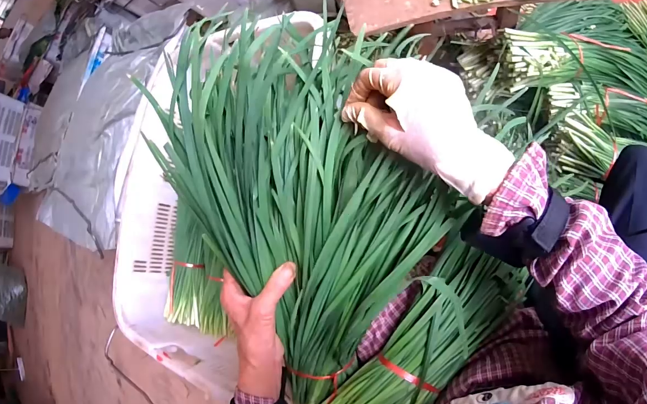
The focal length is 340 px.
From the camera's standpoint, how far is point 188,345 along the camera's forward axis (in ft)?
2.12

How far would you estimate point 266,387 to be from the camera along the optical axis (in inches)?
12.66

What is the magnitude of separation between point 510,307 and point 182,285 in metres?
0.69

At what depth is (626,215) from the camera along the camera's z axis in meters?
0.32

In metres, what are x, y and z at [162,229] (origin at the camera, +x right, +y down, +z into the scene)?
(-0.407, 0.065, 0.790)

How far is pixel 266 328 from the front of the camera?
0.33m

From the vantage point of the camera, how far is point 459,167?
9.27 inches

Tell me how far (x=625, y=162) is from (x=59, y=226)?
1416mm

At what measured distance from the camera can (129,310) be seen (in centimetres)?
67.8

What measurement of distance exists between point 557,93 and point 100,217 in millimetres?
1043

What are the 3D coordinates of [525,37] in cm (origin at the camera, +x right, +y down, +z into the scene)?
(32.7, -28.3, 44.5)

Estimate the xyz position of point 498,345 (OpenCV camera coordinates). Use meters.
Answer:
(0.218, 0.180, 0.359)

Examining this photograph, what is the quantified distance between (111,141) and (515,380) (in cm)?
96.0

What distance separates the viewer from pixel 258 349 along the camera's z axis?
0.32 meters

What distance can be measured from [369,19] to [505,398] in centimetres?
48.7

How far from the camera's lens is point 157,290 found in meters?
0.76

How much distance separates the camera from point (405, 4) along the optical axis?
41.2 cm
